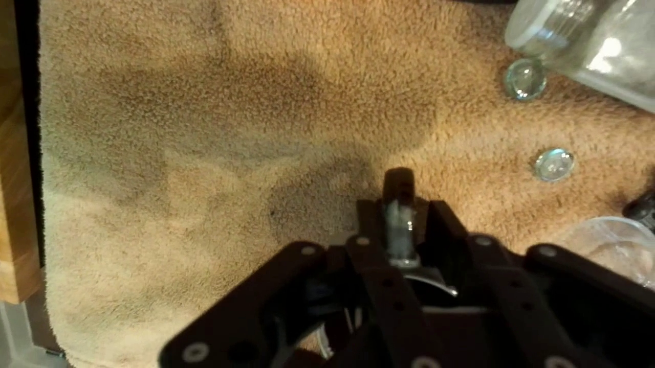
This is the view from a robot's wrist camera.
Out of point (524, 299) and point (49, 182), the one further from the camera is point (49, 182).
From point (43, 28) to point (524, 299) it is 27.9 centimeters.
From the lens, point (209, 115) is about 21.8 centimeters away.
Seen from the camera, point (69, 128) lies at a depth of 24.5 centimeters.
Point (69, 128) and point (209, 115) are 10.4 centimeters apart.
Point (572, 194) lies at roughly 20.9 centimeters from the camera.
